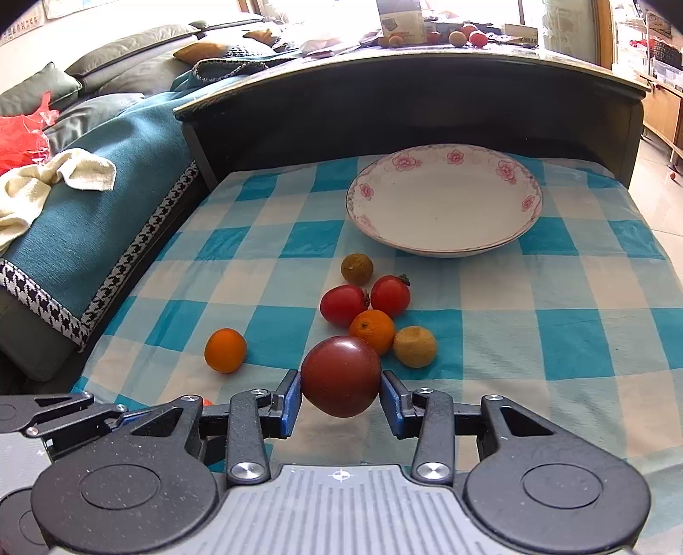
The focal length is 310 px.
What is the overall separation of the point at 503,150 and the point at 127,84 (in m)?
1.272

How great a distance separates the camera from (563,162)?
289mm

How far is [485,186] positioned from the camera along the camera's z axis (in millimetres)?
283

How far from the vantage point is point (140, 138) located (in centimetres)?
33.7

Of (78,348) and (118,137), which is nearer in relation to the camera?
(78,348)

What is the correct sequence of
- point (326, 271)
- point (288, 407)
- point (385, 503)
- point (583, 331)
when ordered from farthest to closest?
point (326, 271), point (583, 331), point (288, 407), point (385, 503)

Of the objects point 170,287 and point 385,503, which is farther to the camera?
point 170,287

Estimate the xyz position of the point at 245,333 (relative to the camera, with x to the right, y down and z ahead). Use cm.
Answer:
(-7.8, 2.6, 24.8)

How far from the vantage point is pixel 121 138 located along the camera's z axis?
327 millimetres

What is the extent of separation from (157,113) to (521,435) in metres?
0.565

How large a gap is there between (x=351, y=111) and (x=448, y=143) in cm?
12.3

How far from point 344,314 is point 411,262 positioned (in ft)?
0.261

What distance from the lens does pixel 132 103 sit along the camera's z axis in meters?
0.683

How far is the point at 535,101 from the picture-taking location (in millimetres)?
253

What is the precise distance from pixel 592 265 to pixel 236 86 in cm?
43.8

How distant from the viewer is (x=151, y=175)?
0.357 metres

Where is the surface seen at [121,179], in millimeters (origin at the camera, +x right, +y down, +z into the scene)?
(-282, -157, 312)

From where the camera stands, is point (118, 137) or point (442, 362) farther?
point (118, 137)

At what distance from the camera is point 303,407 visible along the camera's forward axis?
0.644 ft

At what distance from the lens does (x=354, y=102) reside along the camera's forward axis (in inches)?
12.61

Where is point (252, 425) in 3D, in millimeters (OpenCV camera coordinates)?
(-23, 32, 75)

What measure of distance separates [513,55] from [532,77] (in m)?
0.035

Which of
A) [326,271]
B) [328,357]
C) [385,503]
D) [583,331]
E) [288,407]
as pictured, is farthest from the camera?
[326,271]
